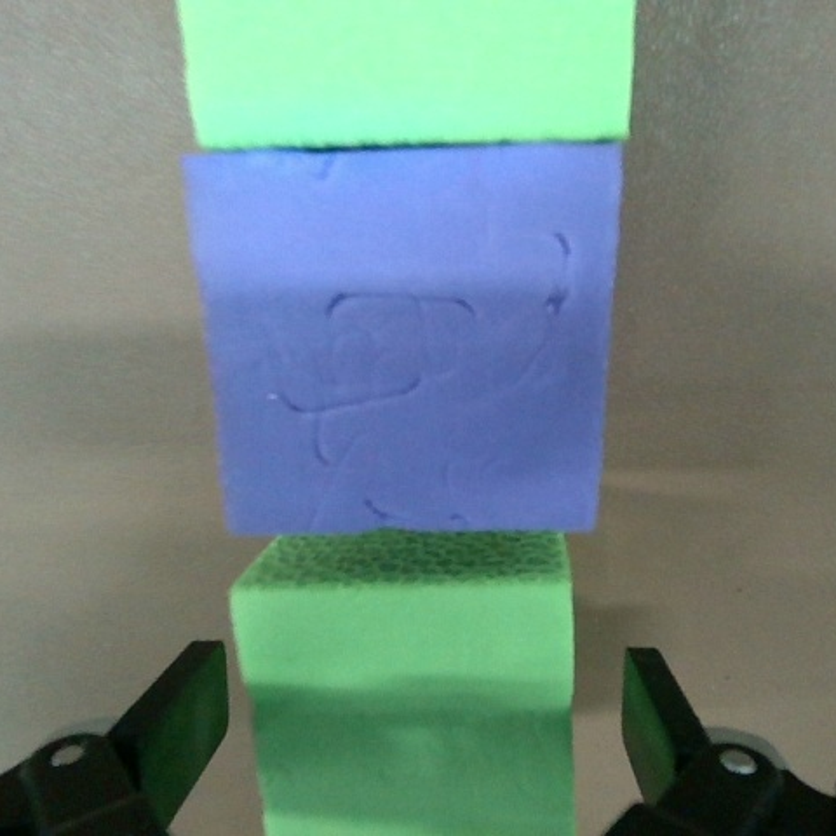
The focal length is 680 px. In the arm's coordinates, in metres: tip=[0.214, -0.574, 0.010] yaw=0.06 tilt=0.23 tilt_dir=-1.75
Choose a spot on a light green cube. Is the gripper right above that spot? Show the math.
Light green cube: pixel (403, 688)
Going straight down, the gripper lands at: (426, 680)
Offset right in the image: about 0.002 m
Offset up in the image: about 0.029 m
Image right, in the arm's axes = (cos(yaw), sin(yaw)) = (cos(0.06), sin(0.06)) = (0.998, 0.060)
Image up, in the arm's axes = (-sin(yaw), cos(yaw)) = (-0.060, 0.998)
Move = offset right * image right + offset up * image up = 0.002 * (0.998, 0.060) + 0.029 * (-0.060, 0.998) = (0.000, 0.029) m
New position = tip + move = (0.214, -0.574) + (0.000, 0.029) = (0.214, -0.545) m
Distance to move = sqrt(0.000^2 + 0.029^2) = 0.029 m
Lined up (within 0.02 m)? 0.029 >= 0.02, so no
